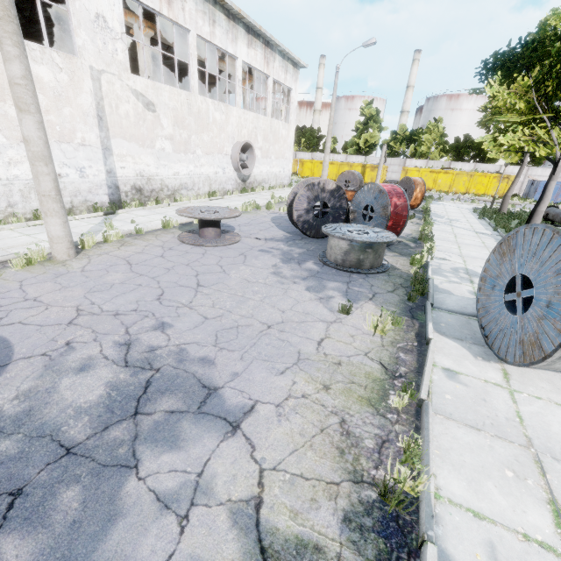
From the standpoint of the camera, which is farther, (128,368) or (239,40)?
(239,40)

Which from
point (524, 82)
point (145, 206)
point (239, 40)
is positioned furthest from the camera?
point (239, 40)

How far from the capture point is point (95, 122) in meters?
10.9

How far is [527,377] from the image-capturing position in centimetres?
407

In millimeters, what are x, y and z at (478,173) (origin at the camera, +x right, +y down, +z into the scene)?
(22495, -12120, 31922)

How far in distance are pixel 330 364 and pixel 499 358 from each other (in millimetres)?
2737

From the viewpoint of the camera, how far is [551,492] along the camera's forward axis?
258cm

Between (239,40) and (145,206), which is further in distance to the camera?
(239,40)

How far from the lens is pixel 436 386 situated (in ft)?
12.4

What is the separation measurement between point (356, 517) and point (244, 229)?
382 inches

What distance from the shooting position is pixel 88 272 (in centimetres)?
632

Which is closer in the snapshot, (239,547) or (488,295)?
(239,547)

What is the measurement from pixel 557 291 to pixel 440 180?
1426 inches

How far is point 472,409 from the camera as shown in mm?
3441

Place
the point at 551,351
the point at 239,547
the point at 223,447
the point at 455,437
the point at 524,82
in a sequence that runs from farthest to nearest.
the point at 524,82 > the point at 551,351 > the point at 455,437 > the point at 223,447 > the point at 239,547

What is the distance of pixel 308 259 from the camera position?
26.7 ft

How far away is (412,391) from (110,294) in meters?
5.42

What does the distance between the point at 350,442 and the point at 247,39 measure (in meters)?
22.3

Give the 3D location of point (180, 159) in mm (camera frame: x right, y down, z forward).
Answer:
(-5350, -6472, 14953)

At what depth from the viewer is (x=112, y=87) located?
36.6ft

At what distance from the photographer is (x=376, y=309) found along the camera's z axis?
5.63m

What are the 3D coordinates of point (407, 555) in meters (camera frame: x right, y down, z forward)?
(0.95, 2.07, 2.11)

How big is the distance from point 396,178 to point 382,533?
46.6 metres
